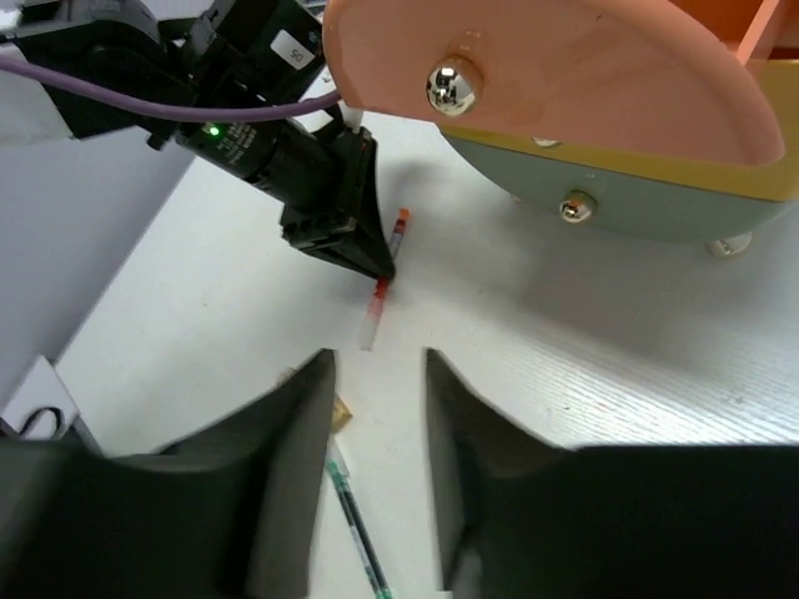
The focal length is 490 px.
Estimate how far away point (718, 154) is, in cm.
15.9
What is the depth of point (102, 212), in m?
0.750
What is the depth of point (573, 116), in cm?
18.1
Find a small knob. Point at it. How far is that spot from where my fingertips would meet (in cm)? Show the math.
Where the fingertips would meet: pixel (379, 361), depth ~ 14.9 cm
Small knob: pixel (453, 81), depth ~ 18.8 cm
Ahead = object depth - fingertip depth = 18.8 - 14.9 = 3.9 cm
Right of the fingertips ~ 2.7 cm
Down from the fingertips ~ -10.4 cm
Total distance = sqrt(ahead**2 + right**2 + down**2) = sqrt(3.9**2 + 2.7**2 + (-10.4)**2) = 11.4 cm
